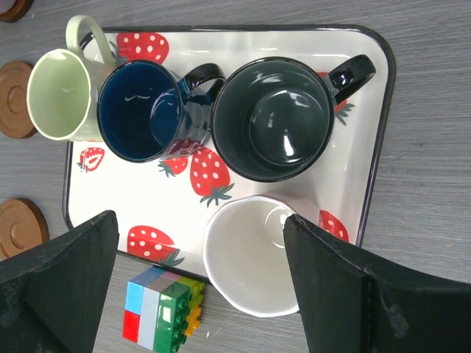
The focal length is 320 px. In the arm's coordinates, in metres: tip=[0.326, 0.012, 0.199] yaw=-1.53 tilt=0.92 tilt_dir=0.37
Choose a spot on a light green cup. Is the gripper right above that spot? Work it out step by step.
Light green cup: at (68, 76)
Going straight down, the gripper lands at: (243, 204)
Error right in the image: about -0.205 m
Error up in the image: about 0.123 m
Image right, in the arm's axes = (cos(yaw), sin(yaw)) = (cos(-1.53), sin(-1.53)) = (0.041, -0.999)
Image up, in the arm's axes = (-sin(yaw), cos(yaw)) = (0.999, 0.041)
Move = error right * image right + error up * image up = -0.205 * (0.041, -0.999) + 0.123 * (0.999, 0.041) = (0.114, 0.210) m
Target = tip + move = (0.326, 0.012) + (0.114, 0.210) = (0.440, 0.222) m
Distance to move = sqrt(0.114^2 + 0.210^2) = 0.239 m
Lined up (within 0.02 m)? 0.239 >= 0.02, so no
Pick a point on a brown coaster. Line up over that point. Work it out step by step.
Brown coaster: at (9, 84)
Going straight down, the gripper lands at: (243, 204)
Error right in the image: about -0.380 m
Error up in the image: about 0.150 m
Image right, in the arm's axes = (cos(yaw), sin(yaw)) = (cos(-1.53), sin(-1.53)) = (0.041, -0.999)
Image up, in the arm's axes = (-sin(yaw), cos(yaw)) = (0.999, 0.041)
Move = error right * image right + error up * image up = -0.380 * (0.041, -0.999) + 0.150 * (0.999, 0.041) = (0.134, 0.386) m
Target = tip + move = (0.326, 0.012) + (0.134, 0.386) = (0.460, 0.398) m
Distance to move = sqrt(0.134^2 + 0.386^2) = 0.409 m
Lined up before moving (within 0.02 m)? 0.409 >= 0.02, so no
